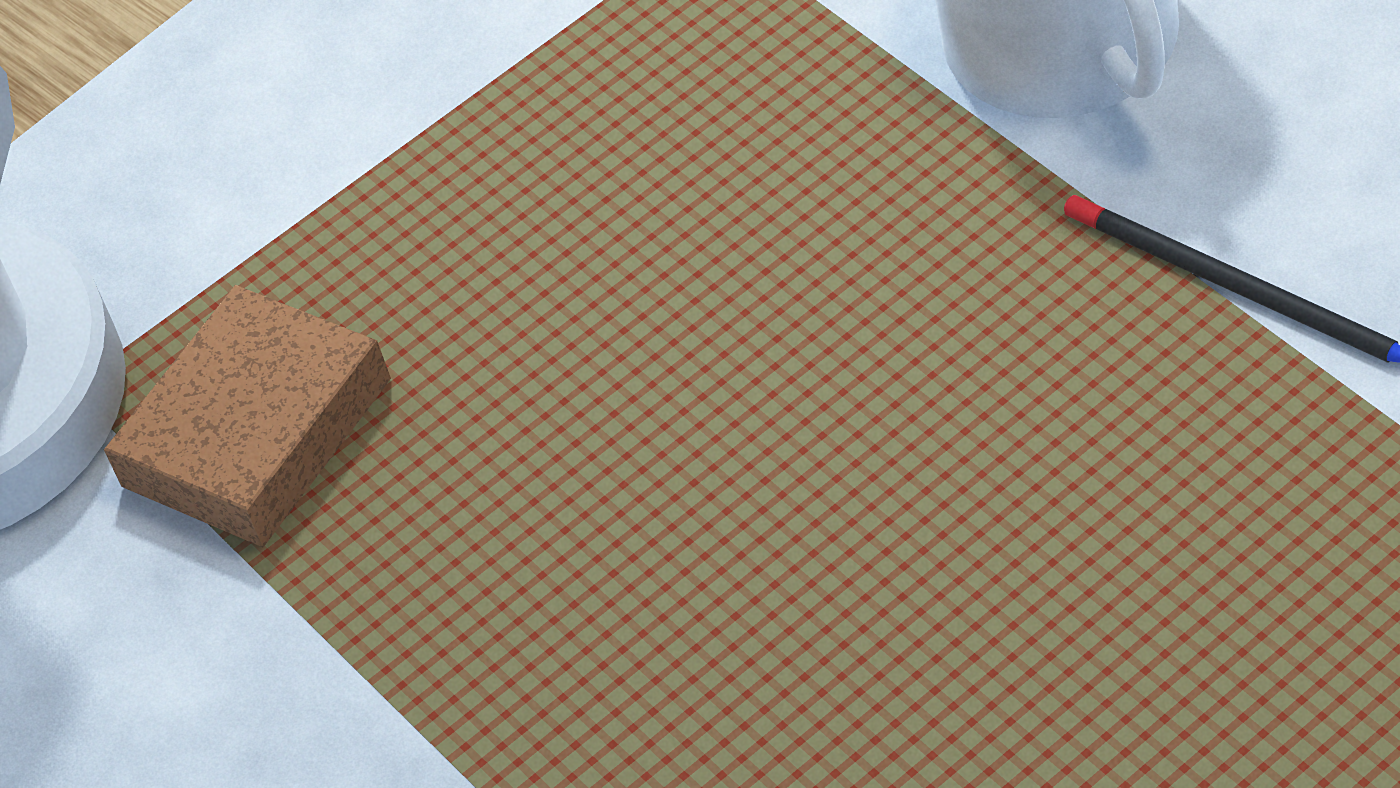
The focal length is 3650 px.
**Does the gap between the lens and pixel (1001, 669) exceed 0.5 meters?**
yes

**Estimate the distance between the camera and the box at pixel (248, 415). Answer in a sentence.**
The box at pixel (248, 415) appears at a camera distance of 1.32 meters.

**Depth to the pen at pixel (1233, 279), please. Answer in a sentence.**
The camera depth at the pen at pixel (1233, 279) is 1.30 meters.

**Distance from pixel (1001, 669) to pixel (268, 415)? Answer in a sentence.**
The distance separating pixel (268, 415) and pixel (1001, 669) is roughly 0.28 meters.

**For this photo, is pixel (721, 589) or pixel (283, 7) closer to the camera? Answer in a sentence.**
Between pixel (721, 589) and pixel (283, 7), the one that comes first in depth is pixel (721, 589).

